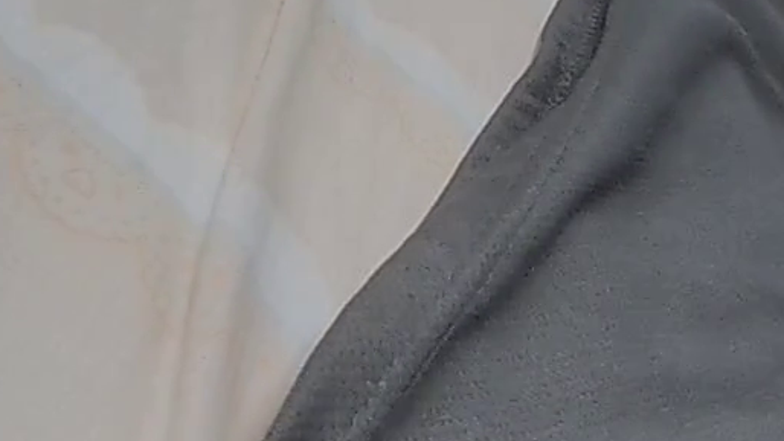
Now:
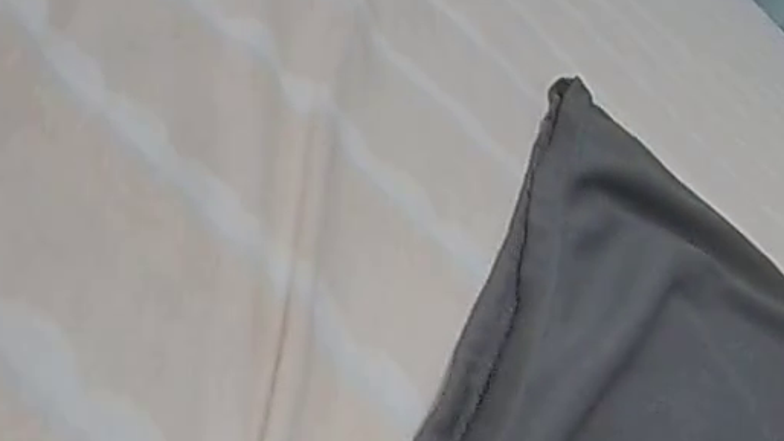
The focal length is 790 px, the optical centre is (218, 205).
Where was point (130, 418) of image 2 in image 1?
[94, 55]
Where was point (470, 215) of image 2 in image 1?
out of view
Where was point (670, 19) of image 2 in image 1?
out of view
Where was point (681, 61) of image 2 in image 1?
out of view
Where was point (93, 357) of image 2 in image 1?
out of view
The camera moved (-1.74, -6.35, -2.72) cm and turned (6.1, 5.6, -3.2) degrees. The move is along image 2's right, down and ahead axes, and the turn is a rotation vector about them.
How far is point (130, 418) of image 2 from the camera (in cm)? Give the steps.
In image 1: (94, 55)
Lens distortion: small
With the camera's turn undone = (94, 55) rotated by (-6.1, -5.6, 3.2) degrees = (22, 130)
Shift in y = 130 - 418 = -288 px
Pixels from centre = 130 - 205 = -75 px
Depth = (focal length * move down - pixels from centre * move ahead) / shift = (790 * (-6.35) - (-75) * (-2.72)) / (-288) = (-5016.5 - 204) / (-288) = -5220.5 / (-288) = 18.1 cm
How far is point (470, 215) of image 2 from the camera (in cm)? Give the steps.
In image 1: out of view, so can't triangulate
Estimated depth ~ 29.2 cm
